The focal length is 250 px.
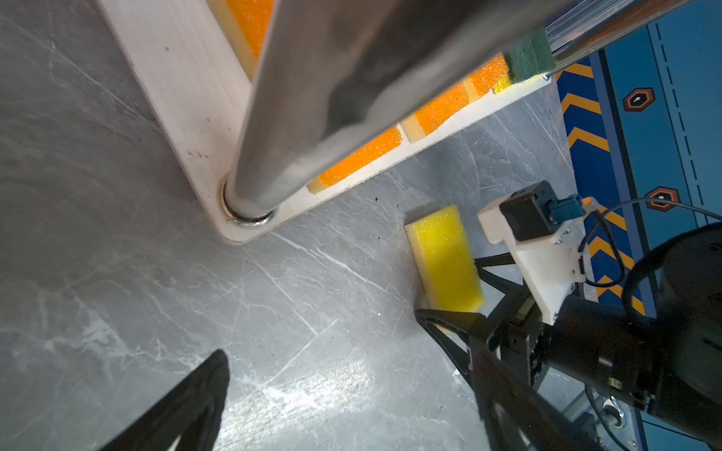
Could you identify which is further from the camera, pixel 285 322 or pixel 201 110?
pixel 285 322

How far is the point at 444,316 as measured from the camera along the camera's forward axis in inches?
9.22

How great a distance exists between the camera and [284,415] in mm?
192

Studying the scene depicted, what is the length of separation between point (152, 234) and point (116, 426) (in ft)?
0.342

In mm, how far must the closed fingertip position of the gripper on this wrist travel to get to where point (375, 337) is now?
158

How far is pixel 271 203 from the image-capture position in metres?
0.107

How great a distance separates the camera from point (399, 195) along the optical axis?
284mm

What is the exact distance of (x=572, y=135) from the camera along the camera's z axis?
0.620m

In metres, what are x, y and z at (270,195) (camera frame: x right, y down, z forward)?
(-0.031, -0.009, 0.094)

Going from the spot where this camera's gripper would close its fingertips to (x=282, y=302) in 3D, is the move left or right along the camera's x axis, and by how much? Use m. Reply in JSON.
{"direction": "left", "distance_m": 0.056}

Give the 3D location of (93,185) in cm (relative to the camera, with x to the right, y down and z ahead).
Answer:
(-15.8, -2.1, 15.4)

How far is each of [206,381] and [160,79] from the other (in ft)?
0.424

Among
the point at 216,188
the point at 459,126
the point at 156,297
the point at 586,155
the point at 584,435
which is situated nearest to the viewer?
the point at 584,435

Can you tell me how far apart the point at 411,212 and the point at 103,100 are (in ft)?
0.877

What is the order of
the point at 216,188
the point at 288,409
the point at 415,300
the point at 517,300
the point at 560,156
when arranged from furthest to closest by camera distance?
the point at 560,156 → the point at 415,300 → the point at 517,300 → the point at 288,409 → the point at 216,188

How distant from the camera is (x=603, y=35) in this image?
32.1 cm

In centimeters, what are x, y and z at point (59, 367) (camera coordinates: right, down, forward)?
(-15.9, 7.4, 13.6)

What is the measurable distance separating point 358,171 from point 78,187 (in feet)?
0.556

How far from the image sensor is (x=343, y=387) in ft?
0.718

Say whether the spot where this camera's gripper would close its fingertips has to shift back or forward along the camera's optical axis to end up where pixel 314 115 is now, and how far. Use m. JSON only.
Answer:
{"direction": "back", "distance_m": 0.046}

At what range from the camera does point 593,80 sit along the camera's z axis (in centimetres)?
58.6

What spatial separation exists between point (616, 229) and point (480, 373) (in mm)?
714

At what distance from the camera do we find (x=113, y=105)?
164 mm

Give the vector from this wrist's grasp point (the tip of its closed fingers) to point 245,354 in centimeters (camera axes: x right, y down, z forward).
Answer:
(-7.8, 4.0, 8.8)

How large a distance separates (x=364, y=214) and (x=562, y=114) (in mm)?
613

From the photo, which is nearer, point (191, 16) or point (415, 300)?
point (191, 16)

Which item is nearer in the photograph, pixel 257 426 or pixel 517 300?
pixel 257 426
